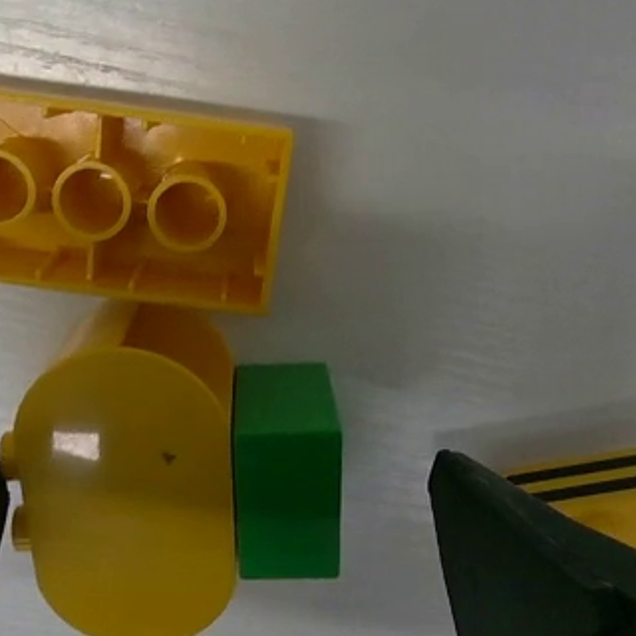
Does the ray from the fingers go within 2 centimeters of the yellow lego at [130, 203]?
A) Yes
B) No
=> B
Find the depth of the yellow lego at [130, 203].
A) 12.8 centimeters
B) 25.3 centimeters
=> A
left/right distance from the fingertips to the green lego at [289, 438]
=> 1.3 centimeters to the right
